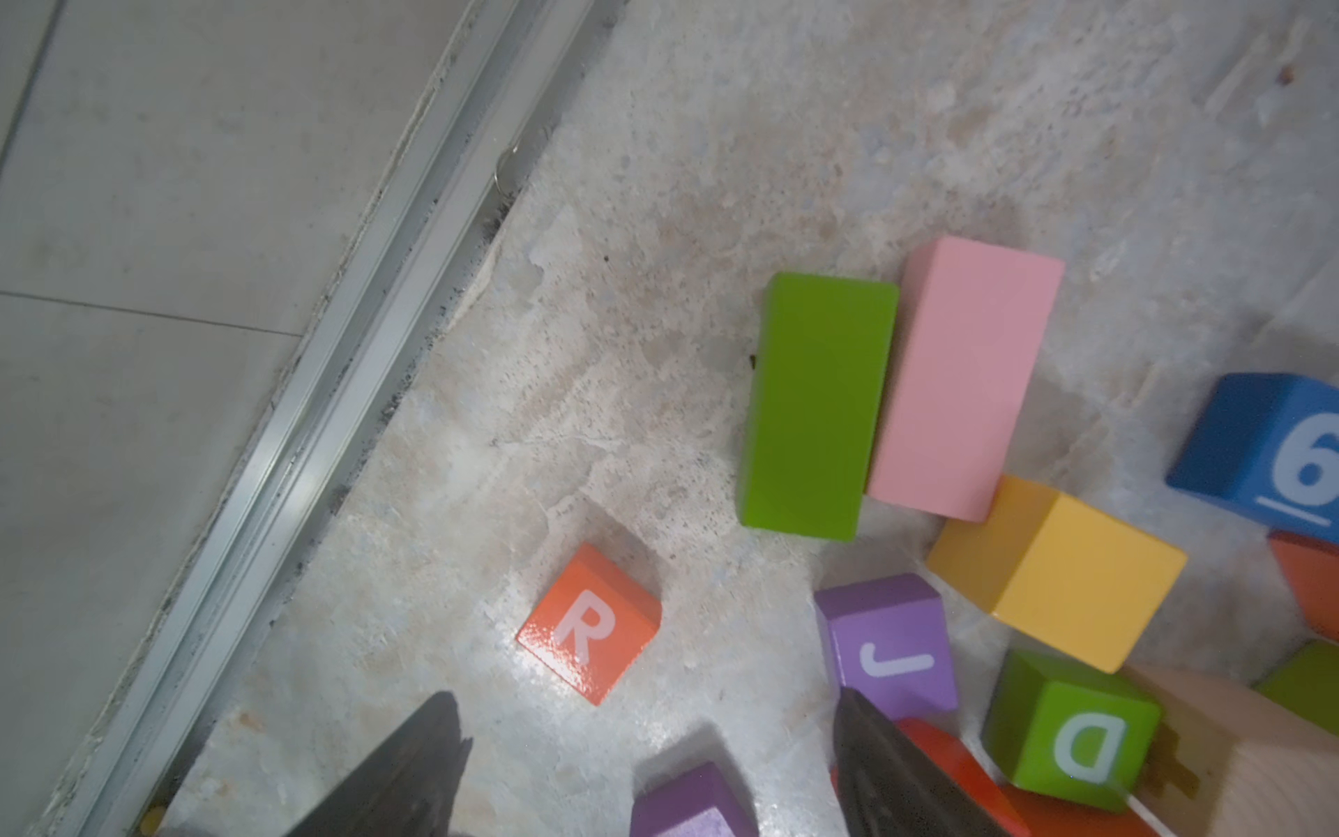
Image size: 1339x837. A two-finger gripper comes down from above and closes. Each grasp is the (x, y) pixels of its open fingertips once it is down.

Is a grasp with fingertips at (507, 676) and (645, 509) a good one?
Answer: Yes

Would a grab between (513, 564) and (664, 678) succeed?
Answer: Yes

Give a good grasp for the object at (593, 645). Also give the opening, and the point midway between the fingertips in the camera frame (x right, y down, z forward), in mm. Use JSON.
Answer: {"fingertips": [[524, 557], [665, 671]], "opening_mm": 53, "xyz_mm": [-18, 50, 140]}

